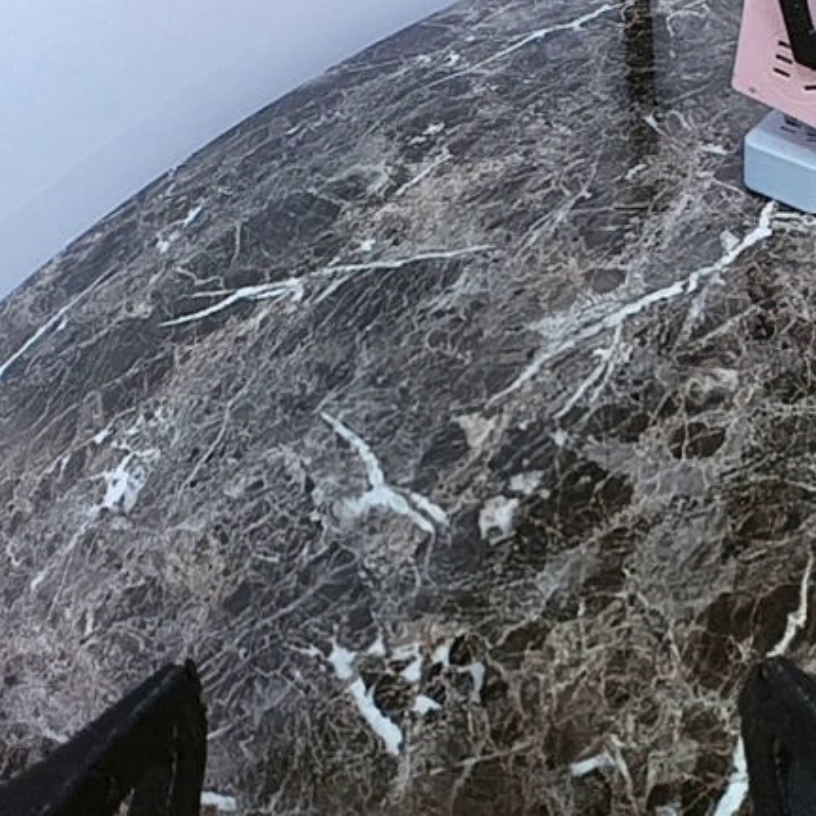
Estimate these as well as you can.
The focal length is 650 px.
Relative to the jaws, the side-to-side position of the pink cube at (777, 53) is 12.1 centimetres right.
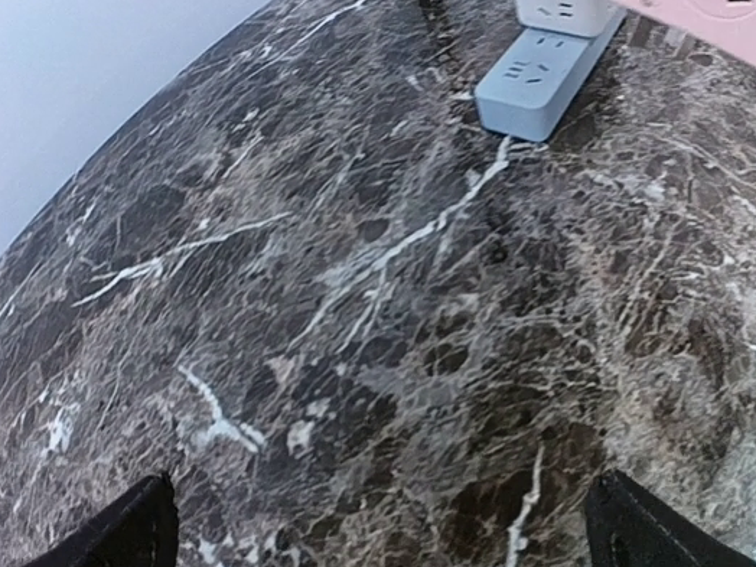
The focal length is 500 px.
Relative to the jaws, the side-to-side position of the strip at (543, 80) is 8.8 centimetres right.
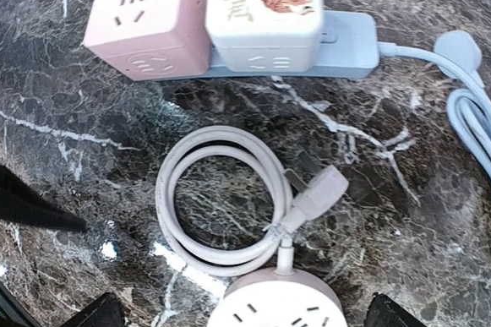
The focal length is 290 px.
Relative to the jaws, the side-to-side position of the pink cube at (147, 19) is 5.1 centimetres left.
